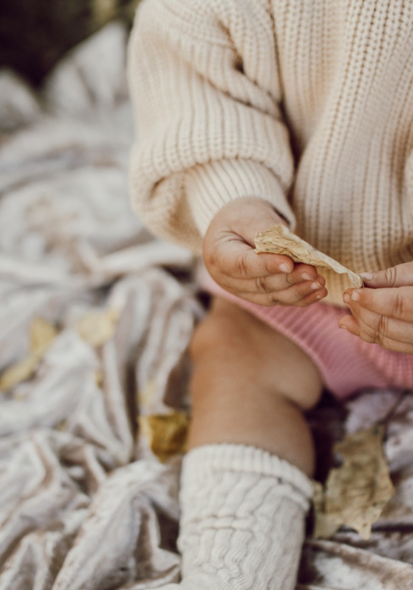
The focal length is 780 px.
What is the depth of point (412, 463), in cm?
53.5
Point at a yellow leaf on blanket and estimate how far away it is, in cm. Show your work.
Position in the image: (354, 485)
Edges: (327, 537), (379, 425)
Size in the image = √((379 - 327)² + (537 - 425)²) = 123 px
Physical size ≈ 8.5 cm
Depth = focal length · physical size / size in the image = 780 · 8.5 / 123 = 53.9 cm
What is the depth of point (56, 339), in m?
0.697
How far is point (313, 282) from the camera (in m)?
0.426
